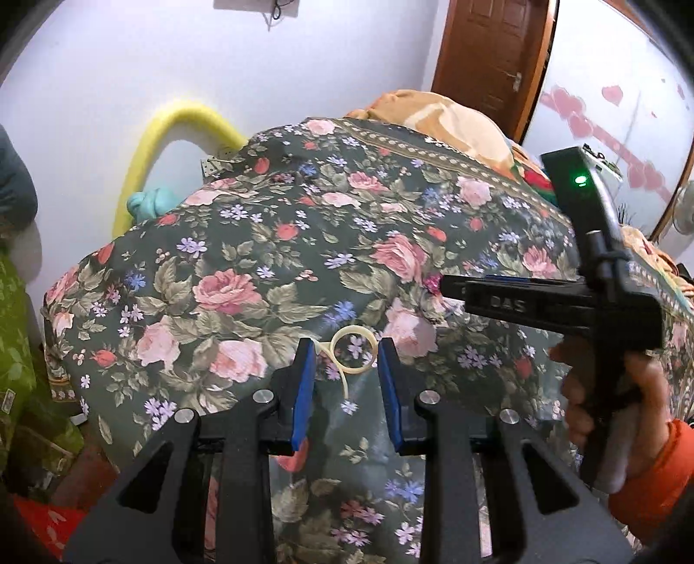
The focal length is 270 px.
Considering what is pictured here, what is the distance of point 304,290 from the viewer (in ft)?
0.67

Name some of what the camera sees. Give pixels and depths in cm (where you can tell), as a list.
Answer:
- wooden door [490,65]
- magenta scrap [433,283]
- yellow foam arch [147,141]: 54.5 cm
- floral bedspread [269,260]: 22.2 cm

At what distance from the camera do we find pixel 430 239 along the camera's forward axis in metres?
0.28

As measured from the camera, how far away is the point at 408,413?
0.07m

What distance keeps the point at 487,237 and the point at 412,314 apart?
0.18 m

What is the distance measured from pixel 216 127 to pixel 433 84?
2.31m

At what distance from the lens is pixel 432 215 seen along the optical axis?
0.34 m

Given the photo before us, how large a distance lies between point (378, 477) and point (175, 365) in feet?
0.48

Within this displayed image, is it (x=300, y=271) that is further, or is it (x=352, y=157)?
(x=352, y=157)

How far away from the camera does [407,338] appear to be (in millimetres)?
209

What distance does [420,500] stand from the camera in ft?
0.40

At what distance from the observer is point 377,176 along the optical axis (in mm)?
379

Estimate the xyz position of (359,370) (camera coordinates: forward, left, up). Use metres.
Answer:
(0.182, -0.008, -0.064)

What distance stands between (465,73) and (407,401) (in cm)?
282.8

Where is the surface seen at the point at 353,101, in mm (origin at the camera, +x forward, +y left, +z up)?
(1378, -36, 1096)

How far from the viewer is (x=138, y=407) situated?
10.7 cm

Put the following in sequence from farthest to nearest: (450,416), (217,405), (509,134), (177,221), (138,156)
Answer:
(509,134) > (138,156) > (177,221) > (217,405) > (450,416)

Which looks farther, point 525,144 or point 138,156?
point 525,144
